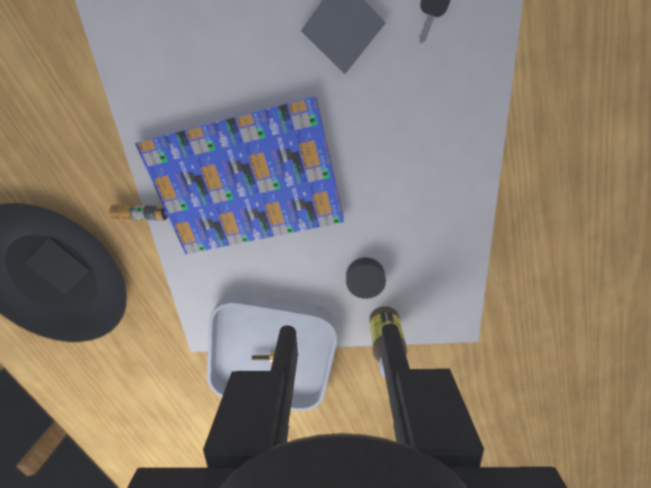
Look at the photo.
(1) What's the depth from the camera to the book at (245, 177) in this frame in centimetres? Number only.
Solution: 39.2
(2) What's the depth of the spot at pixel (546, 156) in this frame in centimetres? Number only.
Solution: 37.8
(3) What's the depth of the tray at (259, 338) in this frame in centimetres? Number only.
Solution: 50.3
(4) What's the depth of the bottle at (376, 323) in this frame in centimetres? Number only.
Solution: 44.6
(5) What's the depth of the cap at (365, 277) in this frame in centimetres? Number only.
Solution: 43.1
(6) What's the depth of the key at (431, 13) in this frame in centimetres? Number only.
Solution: 32.4
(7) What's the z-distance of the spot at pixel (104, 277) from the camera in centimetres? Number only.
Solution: 46.2
